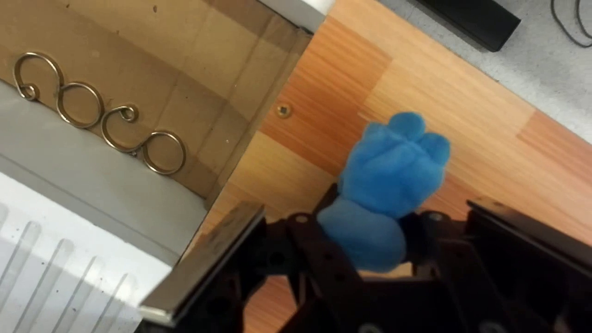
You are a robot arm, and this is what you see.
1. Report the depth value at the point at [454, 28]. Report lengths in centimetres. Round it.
The depth is 74 centimetres.
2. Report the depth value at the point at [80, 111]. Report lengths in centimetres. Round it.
The depth is 28 centimetres.
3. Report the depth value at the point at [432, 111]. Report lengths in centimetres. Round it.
The depth is 16 centimetres.
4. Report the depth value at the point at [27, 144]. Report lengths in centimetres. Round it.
The depth is 22 centimetres.
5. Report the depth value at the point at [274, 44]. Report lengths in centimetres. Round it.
The depth is 26 centimetres.
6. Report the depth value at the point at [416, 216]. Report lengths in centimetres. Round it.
The depth is 13 centimetres.
